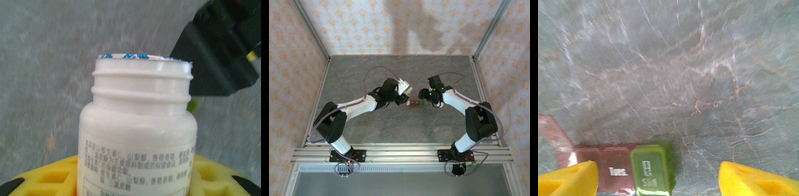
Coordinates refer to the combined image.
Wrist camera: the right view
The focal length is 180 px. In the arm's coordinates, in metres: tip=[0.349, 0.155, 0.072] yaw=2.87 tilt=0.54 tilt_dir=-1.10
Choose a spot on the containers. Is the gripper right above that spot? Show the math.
Containers: pixel (633, 170)
Where the gripper would land: (683, 142)
Error right in the picture ≈ -0.033 m
Error up in the picture ≈ -0.020 m
Picture right, in the arm's axes = (cos(yaw), sin(yaw)) = (cos(2.87), sin(2.87)) = (-0.963, 0.268)
Picture up, in the arm's axes = (-sin(yaw), cos(yaw)) = (-0.268, -0.963)
Move = error right × picture right + error up × picture up = -0.033 × (-0.963, 0.268) + (-0.020) × (-0.268, -0.963) = (0.037, 0.010) m
New position = tip + move = (0.349, 0.155) + (0.037, 0.010) = (0.386, 0.165) m
Distance to move = √(0.037² + 0.010²) = 0.038 m
Lined up (within 0.02 m)? 0.038 ≥ 0.02, so no
